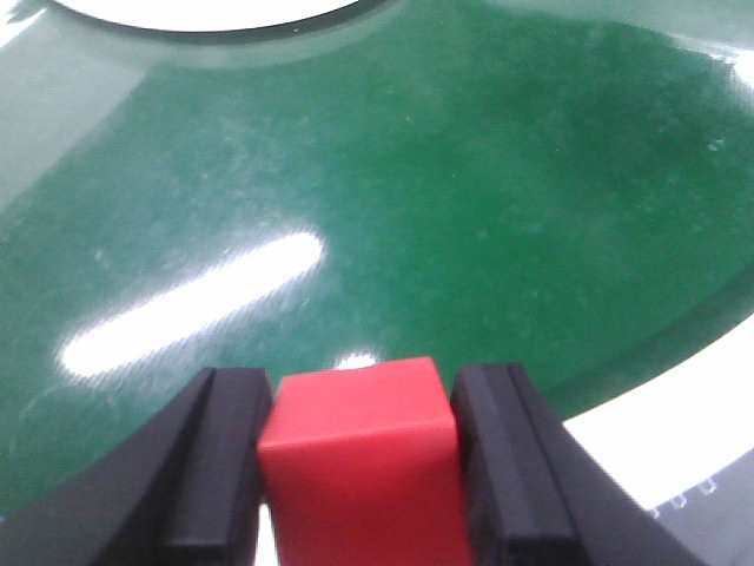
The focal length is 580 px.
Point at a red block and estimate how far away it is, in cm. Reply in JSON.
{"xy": [359, 442], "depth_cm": 10.0}
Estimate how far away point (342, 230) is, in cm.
47.8
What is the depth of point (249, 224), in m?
0.483
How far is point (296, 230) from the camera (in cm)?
47.9
